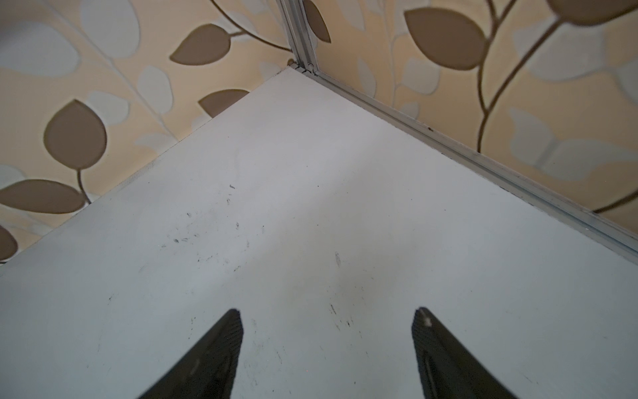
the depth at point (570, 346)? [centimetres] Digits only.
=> 15.5
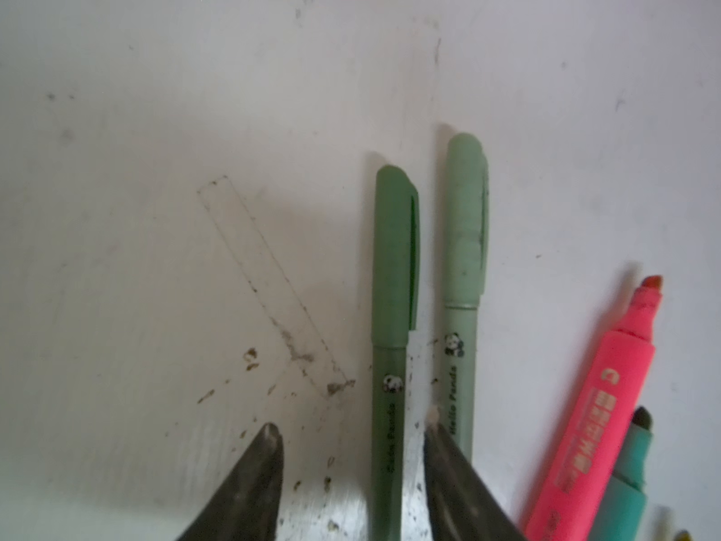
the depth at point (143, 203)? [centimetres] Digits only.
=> 10.4
